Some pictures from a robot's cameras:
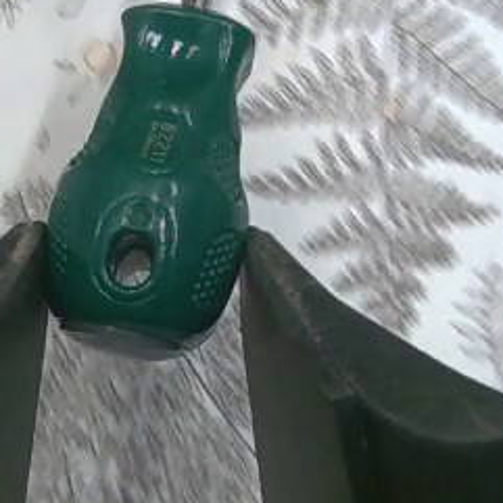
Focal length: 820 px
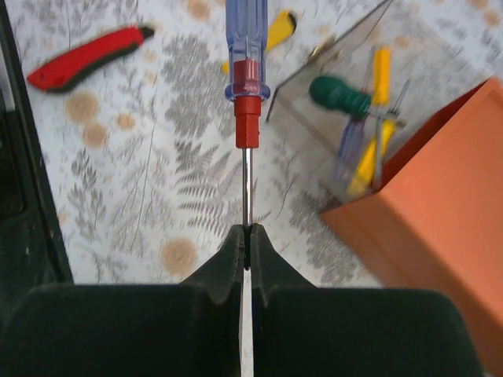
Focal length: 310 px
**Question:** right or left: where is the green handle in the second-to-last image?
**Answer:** left

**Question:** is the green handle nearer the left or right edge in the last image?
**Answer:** right

